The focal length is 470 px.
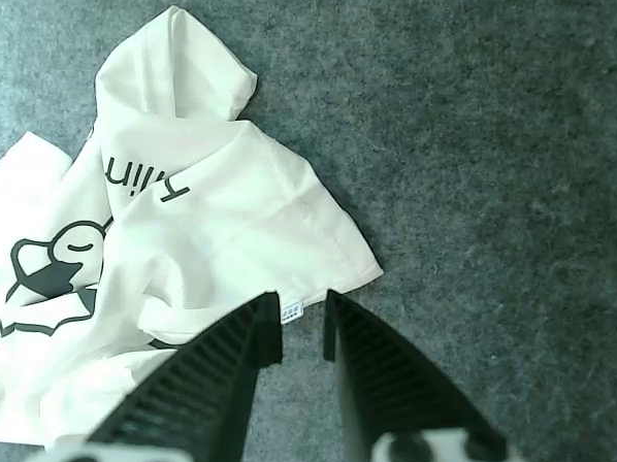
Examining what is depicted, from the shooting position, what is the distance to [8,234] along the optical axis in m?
0.21

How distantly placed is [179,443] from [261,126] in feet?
0.51

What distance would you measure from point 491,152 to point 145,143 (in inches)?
5.98

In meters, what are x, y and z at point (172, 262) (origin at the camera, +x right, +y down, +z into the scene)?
(-0.057, 0.013, 0.197)

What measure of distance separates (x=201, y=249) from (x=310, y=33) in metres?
0.10

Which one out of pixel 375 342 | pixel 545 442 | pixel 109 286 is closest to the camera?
pixel 375 342

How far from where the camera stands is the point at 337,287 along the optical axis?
21.4cm

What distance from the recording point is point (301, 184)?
199mm

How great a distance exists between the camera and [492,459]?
7.6 cm

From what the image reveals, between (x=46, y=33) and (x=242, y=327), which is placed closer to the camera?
(x=242, y=327)

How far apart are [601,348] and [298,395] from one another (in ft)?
0.52

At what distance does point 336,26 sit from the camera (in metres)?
0.20

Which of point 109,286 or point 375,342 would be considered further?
point 109,286

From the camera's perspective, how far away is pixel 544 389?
0.25 m

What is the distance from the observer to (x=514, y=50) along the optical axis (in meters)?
0.20

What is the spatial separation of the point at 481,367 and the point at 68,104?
0.24m

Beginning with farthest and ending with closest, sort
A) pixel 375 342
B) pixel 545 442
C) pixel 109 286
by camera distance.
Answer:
1. pixel 545 442
2. pixel 109 286
3. pixel 375 342

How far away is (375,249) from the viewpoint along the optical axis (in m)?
0.23

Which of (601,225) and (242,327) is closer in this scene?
(242,327)

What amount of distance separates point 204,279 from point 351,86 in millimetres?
107

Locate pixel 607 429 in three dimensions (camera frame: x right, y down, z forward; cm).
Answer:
(16.2, 10.8, 25.9)

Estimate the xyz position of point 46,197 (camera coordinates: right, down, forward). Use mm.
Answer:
(-117, -15, 209)

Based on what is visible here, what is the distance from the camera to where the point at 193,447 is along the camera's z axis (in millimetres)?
80
